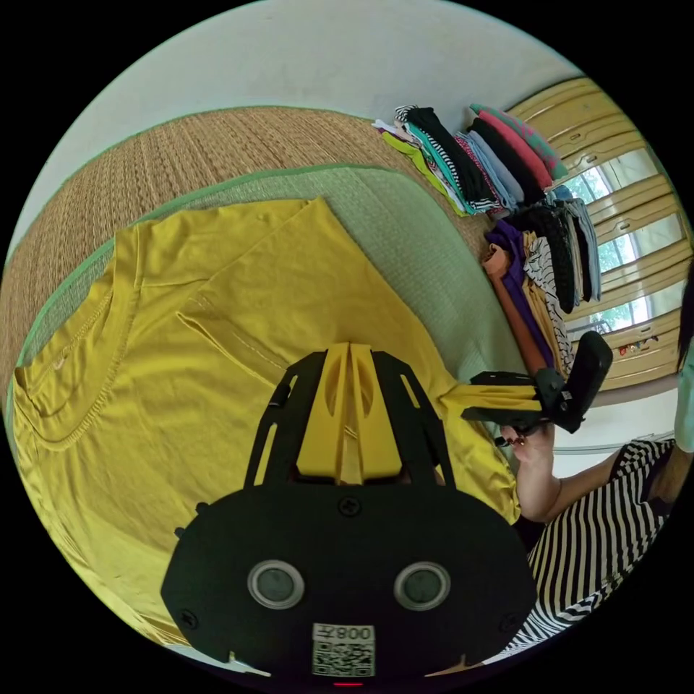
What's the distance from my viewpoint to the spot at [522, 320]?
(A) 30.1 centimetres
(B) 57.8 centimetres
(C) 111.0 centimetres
(A)
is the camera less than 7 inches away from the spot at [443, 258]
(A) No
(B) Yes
(A)
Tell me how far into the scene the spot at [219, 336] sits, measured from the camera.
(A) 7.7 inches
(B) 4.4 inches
(B)
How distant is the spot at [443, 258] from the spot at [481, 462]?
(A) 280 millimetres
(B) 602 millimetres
(A)
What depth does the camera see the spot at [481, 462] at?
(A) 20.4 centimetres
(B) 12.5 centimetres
(A)
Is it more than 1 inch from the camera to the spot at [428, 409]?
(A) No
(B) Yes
(B)
